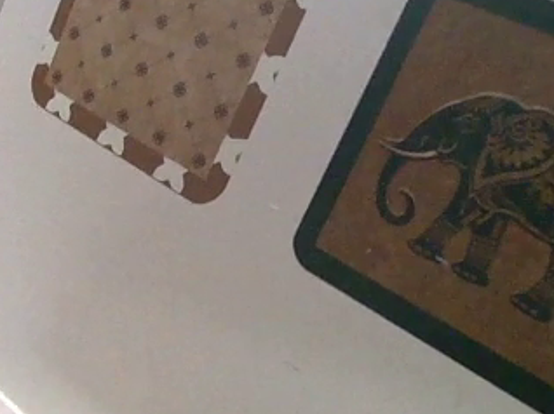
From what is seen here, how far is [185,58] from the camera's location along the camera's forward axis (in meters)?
0.097

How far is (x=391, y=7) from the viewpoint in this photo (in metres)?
0.086

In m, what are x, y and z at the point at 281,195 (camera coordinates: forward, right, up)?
(0.091, 0.000, 0.002)

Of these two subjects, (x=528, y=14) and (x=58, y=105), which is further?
(x=58, y=105)

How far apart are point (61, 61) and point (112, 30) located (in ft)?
0.035

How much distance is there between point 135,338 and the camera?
99 millimetres

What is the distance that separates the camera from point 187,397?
9.5 cm

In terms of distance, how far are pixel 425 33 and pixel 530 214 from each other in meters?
0.025

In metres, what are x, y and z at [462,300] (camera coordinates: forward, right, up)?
(0.083, 0.021, -0.011)

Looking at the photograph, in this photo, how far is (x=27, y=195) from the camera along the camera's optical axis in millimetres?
108

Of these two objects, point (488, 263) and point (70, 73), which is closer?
point (488, 263)

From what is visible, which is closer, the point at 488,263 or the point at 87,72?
the point at 488,263

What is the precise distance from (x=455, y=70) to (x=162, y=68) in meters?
0.041

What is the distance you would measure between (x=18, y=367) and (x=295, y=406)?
0.047 m

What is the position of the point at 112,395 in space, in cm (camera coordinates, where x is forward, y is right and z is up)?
(10.0, -2.4, -2.8)

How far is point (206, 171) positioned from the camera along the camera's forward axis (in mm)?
95

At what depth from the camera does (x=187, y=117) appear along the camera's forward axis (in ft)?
0.316

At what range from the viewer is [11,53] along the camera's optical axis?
0.110 m

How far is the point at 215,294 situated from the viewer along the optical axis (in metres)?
0.094
